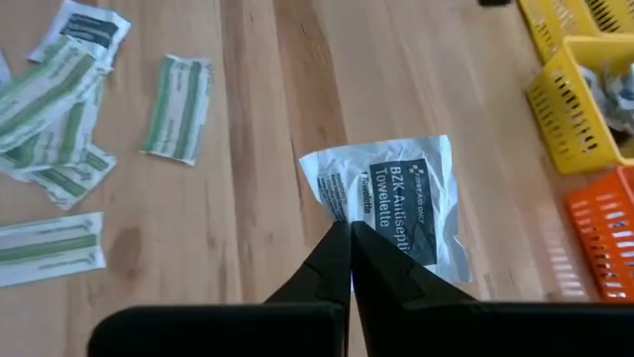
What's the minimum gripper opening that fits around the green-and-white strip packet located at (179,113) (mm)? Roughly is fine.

35

